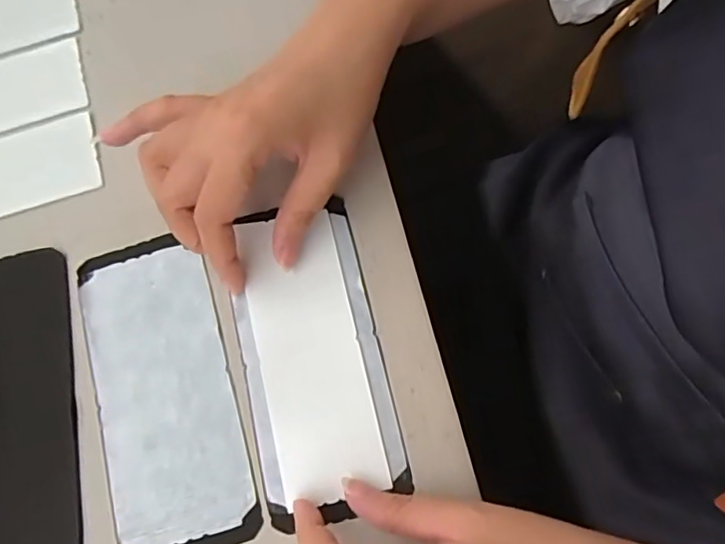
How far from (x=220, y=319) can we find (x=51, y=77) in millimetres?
192

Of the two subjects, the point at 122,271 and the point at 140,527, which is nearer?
the point at 140,527

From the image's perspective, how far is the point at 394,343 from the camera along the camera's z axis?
0.287m

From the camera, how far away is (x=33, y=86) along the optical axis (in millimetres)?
353

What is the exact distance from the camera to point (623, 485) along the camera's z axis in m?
0.370

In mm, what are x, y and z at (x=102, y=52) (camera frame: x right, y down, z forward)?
(-163, -137, 360)

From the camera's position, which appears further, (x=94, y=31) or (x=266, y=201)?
(x=94, y=31)

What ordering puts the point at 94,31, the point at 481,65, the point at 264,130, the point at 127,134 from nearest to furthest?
the point at 264,130 < the point at 127,134 < the point at 94,31 < the point at 481,65

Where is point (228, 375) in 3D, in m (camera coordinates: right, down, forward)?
(-0.070, 0.054, 0.291)

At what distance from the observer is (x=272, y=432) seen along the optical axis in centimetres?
27.7

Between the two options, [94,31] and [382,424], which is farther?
[94,31]

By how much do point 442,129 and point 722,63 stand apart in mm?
410

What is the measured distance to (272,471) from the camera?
0.895 feet

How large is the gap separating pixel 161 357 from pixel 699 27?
282mm

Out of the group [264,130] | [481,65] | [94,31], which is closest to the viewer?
[264,130]

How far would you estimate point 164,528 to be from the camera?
269 millimetres

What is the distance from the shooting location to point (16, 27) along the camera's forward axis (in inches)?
14.24

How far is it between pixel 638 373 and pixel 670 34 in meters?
0.201

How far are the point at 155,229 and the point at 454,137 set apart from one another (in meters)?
0.387

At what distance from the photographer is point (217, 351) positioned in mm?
296

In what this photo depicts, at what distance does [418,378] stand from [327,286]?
2.63 inches

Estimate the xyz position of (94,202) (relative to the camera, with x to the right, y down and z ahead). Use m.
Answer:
(-0.154, -0.039, 0.327)

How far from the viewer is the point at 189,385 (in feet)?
0.953
